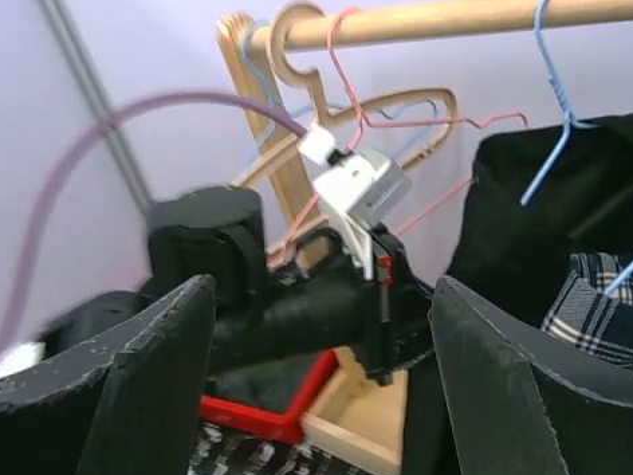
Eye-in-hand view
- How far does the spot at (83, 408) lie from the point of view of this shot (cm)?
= 7.3
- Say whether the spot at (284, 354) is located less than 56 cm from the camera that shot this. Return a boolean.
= True
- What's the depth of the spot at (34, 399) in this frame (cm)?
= 6.7
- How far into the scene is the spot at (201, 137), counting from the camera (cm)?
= 93.1
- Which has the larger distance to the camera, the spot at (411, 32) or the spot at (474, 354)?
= spot at (411, 32)
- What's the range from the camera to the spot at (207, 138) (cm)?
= 92.7
